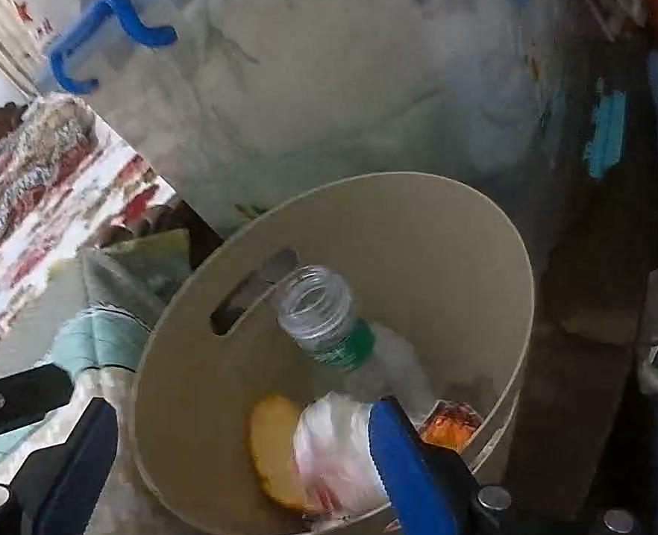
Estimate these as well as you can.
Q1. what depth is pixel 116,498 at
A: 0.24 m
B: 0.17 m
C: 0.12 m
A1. B

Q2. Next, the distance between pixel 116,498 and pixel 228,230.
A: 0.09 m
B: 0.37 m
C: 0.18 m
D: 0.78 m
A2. B

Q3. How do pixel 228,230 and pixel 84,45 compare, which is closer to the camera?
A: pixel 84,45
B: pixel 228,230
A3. A

